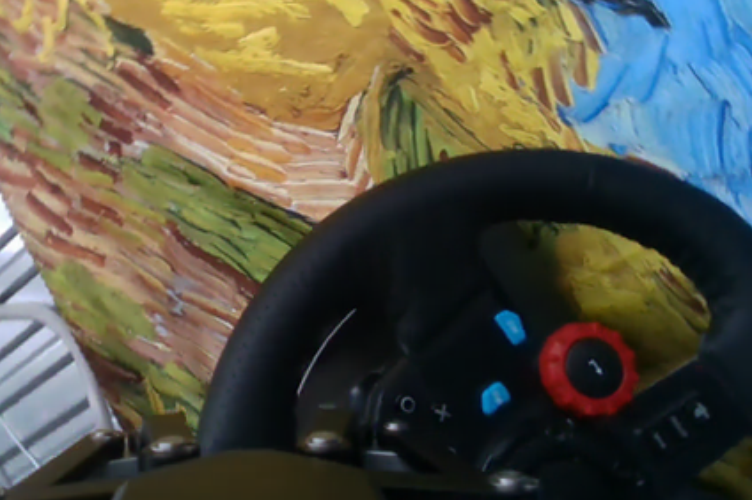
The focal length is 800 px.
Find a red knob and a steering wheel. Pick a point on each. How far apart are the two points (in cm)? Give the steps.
Red knob: at (587, 375), depth ≈ 29.6 cm
Steering wheel: at (383, 263), depth ≈ 29.5 cm
Difference across the image ≈ 8.5 cm
Depth difference = 29.6 − 29.5 = 0.1 cm
Distance = √(difference across the image² + depth difference²) = √(8.5² + 0.1²) = 8.5 cm
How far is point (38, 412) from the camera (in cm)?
70.0
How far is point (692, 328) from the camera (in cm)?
40.3
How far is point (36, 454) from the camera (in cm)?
71.0
